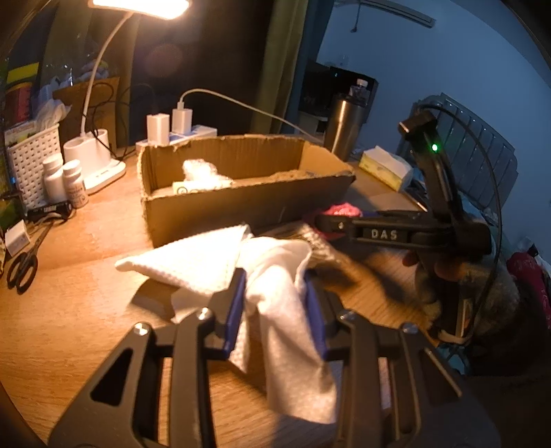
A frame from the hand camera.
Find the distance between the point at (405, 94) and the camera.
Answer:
1447 mm
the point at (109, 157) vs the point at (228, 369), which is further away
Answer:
the point at (109, 157)
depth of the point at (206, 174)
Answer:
241 mm
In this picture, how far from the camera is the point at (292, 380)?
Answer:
74 mm
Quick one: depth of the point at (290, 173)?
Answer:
335 mm
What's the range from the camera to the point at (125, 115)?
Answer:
375 mm
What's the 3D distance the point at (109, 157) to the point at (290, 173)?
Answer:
326 mm
